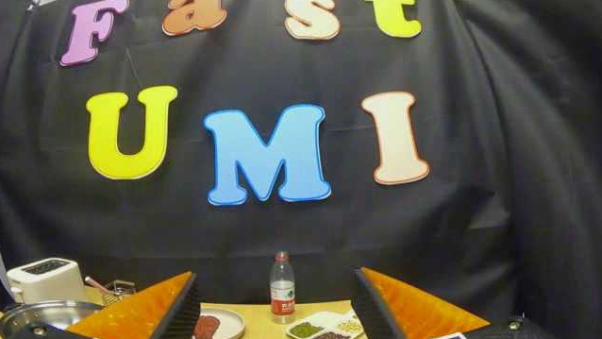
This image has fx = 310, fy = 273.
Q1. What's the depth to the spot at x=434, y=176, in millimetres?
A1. 821 millimetres

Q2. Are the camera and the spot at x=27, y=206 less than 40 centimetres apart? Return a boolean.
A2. false

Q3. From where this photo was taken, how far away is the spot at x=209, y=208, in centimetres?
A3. 81.9 centimetres

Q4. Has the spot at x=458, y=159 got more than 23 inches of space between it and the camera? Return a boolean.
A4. true

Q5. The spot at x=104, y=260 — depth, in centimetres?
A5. 75.6 centimetres

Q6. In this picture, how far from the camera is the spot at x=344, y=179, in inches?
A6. 33.0 inches

